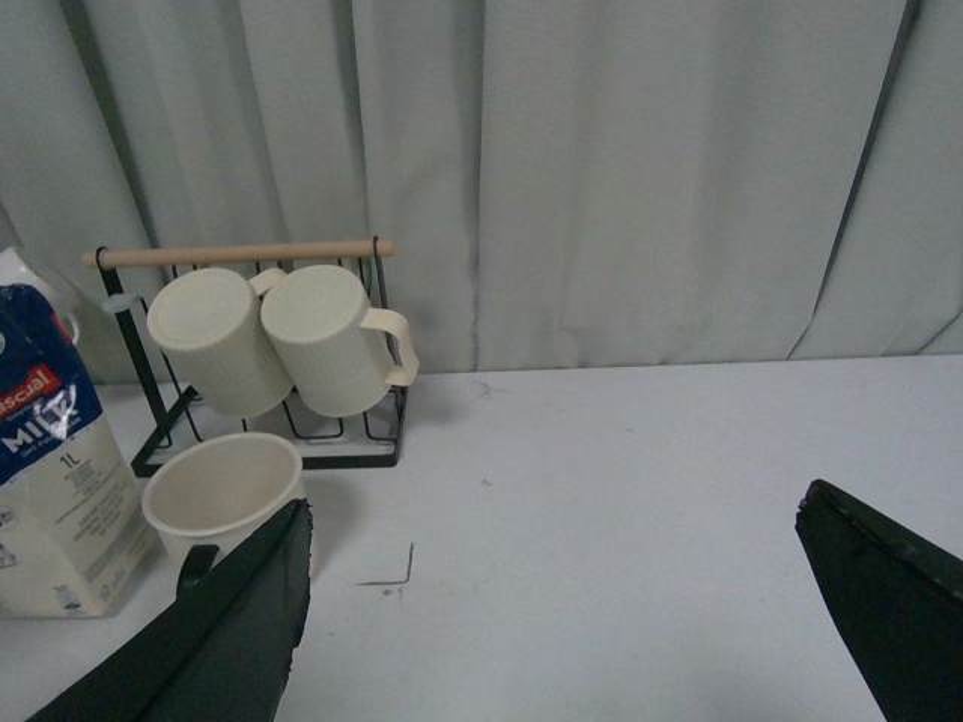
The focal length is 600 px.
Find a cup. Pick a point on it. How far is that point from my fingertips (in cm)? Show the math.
Where the fingertips would meet: pixel (529, 502), depth ≈ 10.0 cm
Cup: pixel (218, 491), depth ≈ 41.8 cm
Ahead = object depth - fingertip depth = 41.8 - 10.0 = 31.8 cm
Right of the fingertips ≈ -19.2 cm
Down from the fingertips ≈ 6.4 cm
Straight-line distance = sqrt(ahead^2 + right^2 + down^2) = sqrt(31.8^2 + (-19.2)^2 + 6.4^2) = 37.7 cm
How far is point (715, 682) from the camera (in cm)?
34.0
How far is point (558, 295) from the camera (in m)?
0.58
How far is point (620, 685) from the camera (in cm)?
33.9
